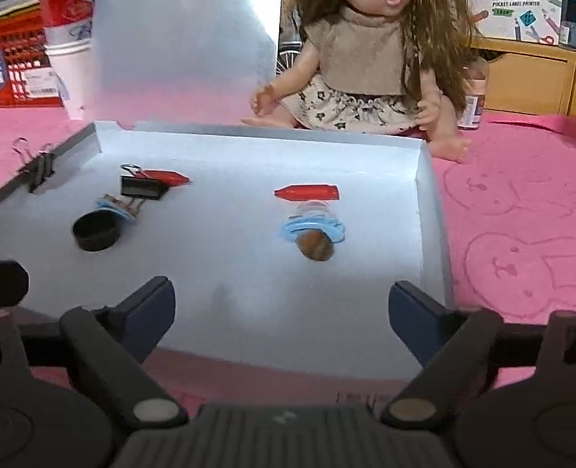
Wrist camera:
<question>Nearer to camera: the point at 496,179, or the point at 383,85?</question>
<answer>The point at 496,179</answer>
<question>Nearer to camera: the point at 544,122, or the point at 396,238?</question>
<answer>The point at 396,238</answer>
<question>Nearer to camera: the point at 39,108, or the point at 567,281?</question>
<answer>The point at 567,281</answer>
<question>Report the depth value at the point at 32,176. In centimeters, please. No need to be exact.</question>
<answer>About 31 centimeters</answer>
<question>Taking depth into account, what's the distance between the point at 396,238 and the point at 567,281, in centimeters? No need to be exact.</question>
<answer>About 12 centimeters</answer>
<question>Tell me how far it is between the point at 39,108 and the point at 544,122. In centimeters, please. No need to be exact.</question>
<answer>About 66 centimeters</answer>
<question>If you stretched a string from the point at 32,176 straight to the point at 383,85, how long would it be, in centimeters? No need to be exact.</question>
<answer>About 32 centimeters</answer>
